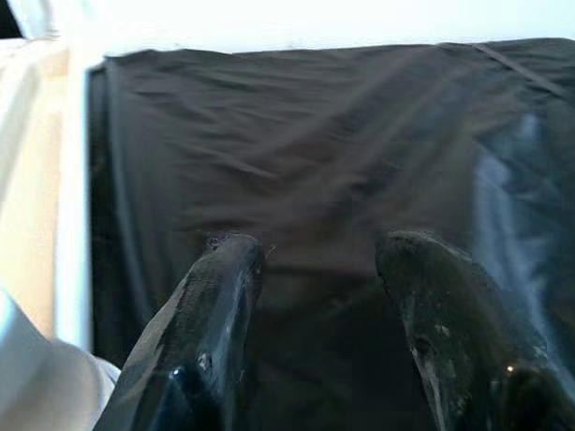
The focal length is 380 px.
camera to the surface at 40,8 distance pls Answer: about 19.3 in
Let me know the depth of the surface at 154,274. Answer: about 8.3 in
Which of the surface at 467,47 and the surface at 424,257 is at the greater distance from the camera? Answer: the surface at 467,47
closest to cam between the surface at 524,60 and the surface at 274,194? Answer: the surface at 274,194
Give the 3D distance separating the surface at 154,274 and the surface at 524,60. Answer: about 21.2 in
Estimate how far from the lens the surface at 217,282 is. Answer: about 2.8 in
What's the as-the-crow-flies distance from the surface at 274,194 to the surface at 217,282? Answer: about 7.8 in
